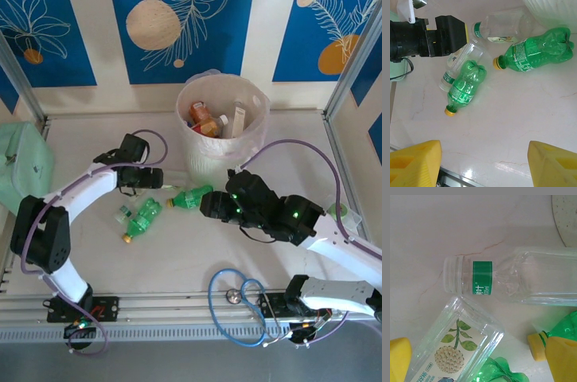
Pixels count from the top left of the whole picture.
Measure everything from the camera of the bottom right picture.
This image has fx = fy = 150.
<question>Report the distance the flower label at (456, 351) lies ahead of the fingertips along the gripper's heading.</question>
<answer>2 centimetres</answer>
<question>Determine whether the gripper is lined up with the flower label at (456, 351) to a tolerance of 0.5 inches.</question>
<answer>No</answer>
